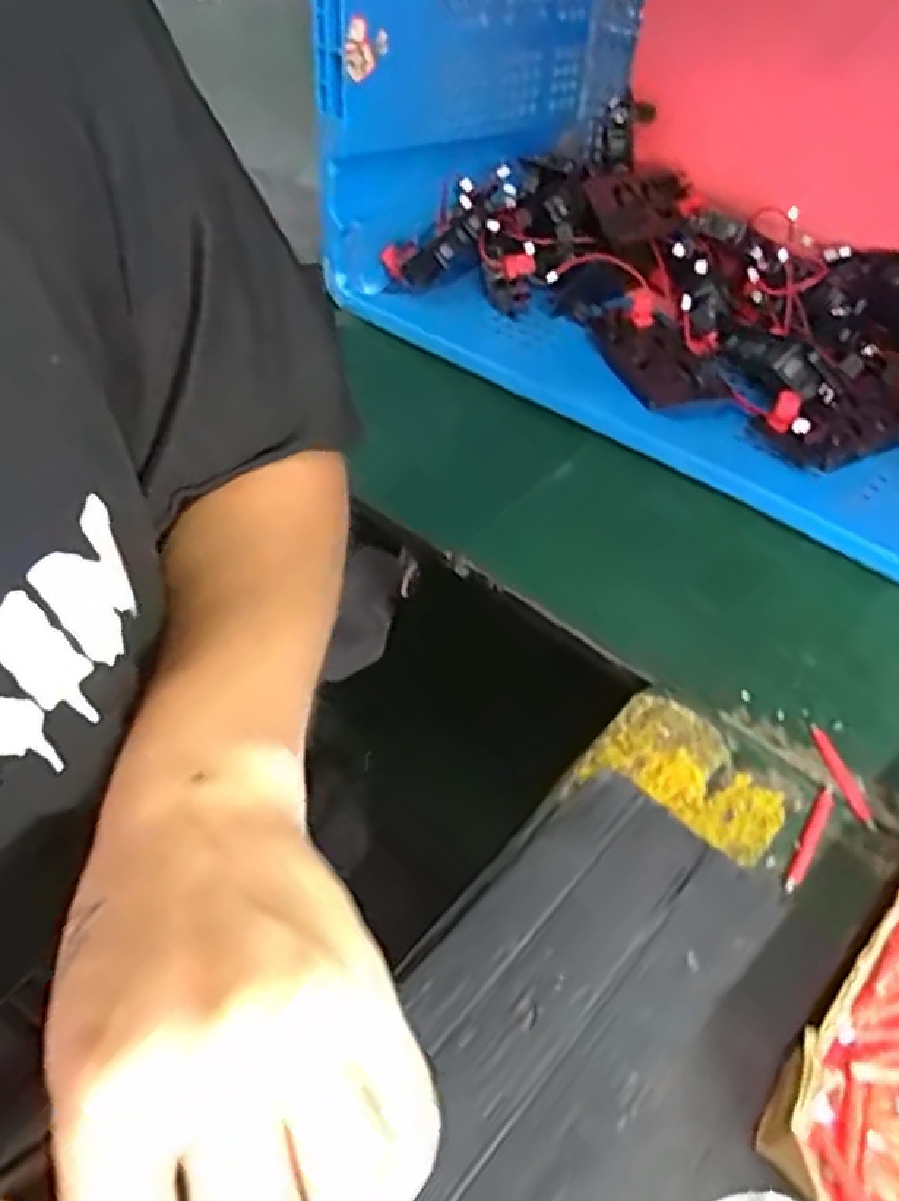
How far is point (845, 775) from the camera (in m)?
0.44
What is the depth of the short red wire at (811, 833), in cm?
41.2
